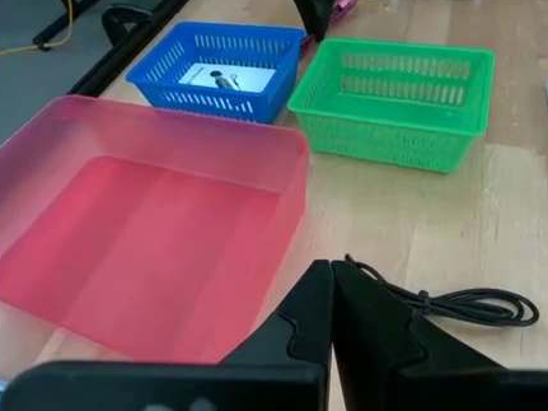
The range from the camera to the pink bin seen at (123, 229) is 356 mm.
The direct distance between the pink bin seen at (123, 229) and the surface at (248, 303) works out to 148 mm.
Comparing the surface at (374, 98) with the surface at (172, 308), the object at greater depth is the surface at (374, 98).
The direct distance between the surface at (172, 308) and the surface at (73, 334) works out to 74 mm.
